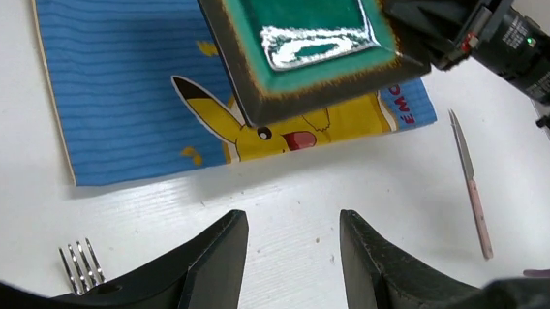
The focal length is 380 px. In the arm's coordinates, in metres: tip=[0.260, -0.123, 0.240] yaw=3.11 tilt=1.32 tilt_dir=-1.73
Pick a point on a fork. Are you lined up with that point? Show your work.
Fork: pixel (84, 270)
Going straight down, the gripper lands at: (184, 282)
Error right in the picture ≈ -0.081 m
Error up in the picture ≈ 0.004 m
Picture right, in the arm's axes = (cos(yaw), sin(yaw)) = (cos(3.11), sin(3.11)) = (-1.000, 0.032)
Picture up, in the arm's axes = (-sin(yaw), cos(yaw)) = (-0.032, -1.000)
Move = error right × picture right + error up × picture up = -0.081 × (-1.000, 0.032) + 0.004 × (-0.032, -1.000) = (0.081, -0.007) m
Goal = tip + move = (0.260, -0.123) + (0.081, -0.007) = (0.341, -0.130) m
Length of the move = √(0.081² + (-0.007)²) = 0.081 m
Lined up (within 0.02 m)? 0.081 ≥ 0.02, so no
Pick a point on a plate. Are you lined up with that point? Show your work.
Plate: pixel (306, 39)
Going straight down, the gripper lands at: (184, 282)
Error right in the picture ≈ 0.061 m
Error up in the picture ≈ 0.200 m
Picture right, in the arm's axes = (cos(yaw), sin(yaw)) = (cos(3.11), sin(3.11)) = (-1.000, 0.032)
Picture up, in the arm's axes = (-sin(yaw), cos(yaw)) = (-0.032, -1.000)
Move = error right × picture right + error up × picture up = 0.061 × (-1.000, 0.032) + 0.200 × (-0.032, -1.000) = (-0.067, -0.198) m
Goal = tip + move = (0.260, -0.123) + (-0.067, -0.198) = (0.193, -0.321) m
Length of the move = √((-0.067)² + (-0.198)²) = 0.209 m
Lined up (within 0.02 m)? 0.209 ≥ 0.02, so no
